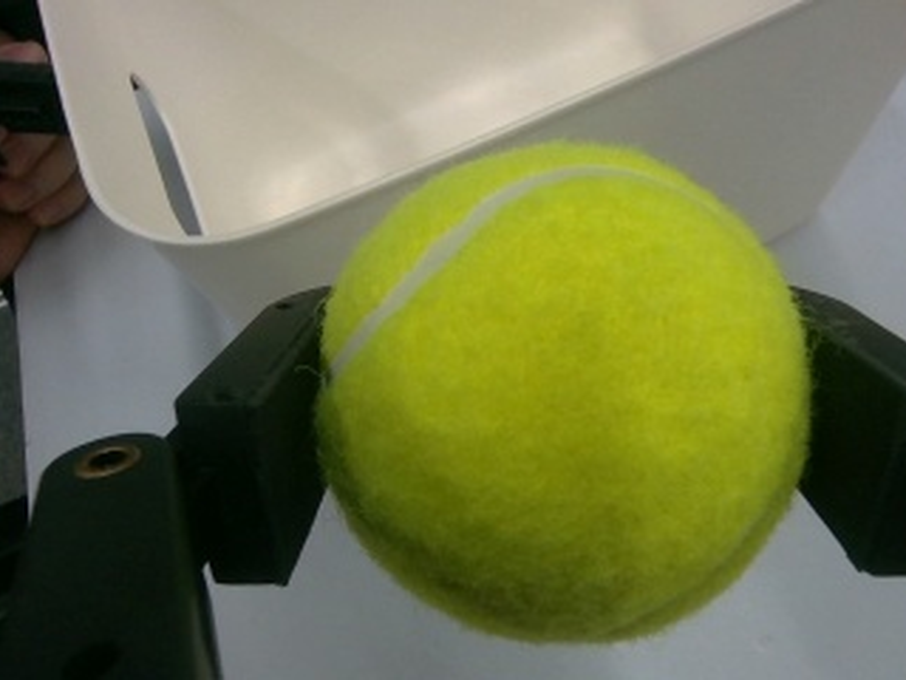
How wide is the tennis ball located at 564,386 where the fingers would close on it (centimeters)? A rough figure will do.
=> 7 cm
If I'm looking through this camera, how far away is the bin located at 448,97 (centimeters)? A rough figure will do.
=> 33 cm
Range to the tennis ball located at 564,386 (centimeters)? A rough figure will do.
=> 7 cm
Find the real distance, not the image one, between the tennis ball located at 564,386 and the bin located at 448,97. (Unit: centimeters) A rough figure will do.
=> 29 cm
